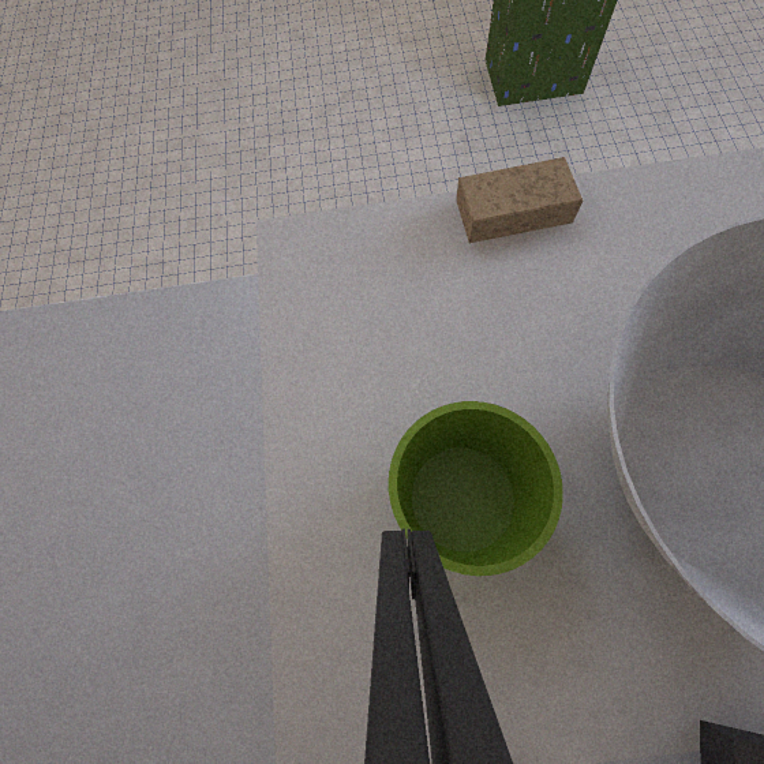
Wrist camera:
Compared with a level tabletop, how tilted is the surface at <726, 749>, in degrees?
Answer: 90
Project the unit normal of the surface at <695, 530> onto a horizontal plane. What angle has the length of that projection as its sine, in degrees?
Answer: 0
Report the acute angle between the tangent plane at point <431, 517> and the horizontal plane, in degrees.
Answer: 0
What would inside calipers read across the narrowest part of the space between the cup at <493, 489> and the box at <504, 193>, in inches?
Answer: 4.7
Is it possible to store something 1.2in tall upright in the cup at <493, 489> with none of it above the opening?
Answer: yes
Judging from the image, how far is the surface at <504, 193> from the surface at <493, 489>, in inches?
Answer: 6.7
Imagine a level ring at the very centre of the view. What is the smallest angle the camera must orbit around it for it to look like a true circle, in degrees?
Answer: 20
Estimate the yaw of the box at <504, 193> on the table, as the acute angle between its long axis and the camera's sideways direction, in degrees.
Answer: 11
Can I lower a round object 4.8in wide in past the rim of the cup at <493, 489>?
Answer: no
